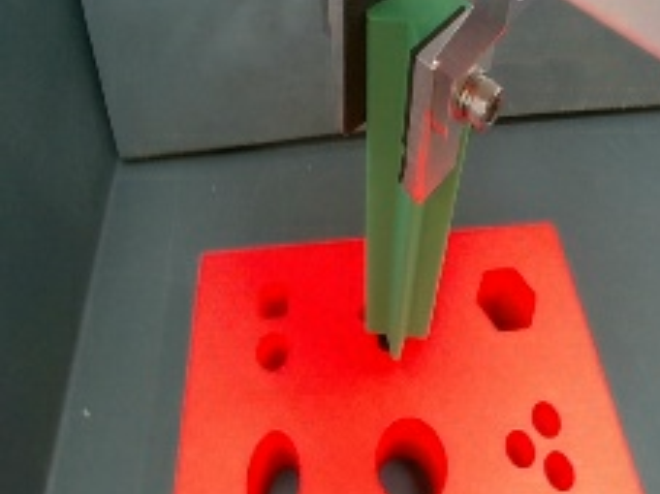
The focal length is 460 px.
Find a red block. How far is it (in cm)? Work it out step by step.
Pixel: (507, 411)
Edge pixels: (184, 412), (614, 412)
Span in pixels = 614 − 184 = 430 px
Actual span ≈ 22.6 cm
Depth = focal length × actual span ÷ span in pixels = 460 × 22.6 ÷ 430 = 24.2 cm
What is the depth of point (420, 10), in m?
0.131
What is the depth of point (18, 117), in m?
0.290
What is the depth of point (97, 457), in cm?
27.3
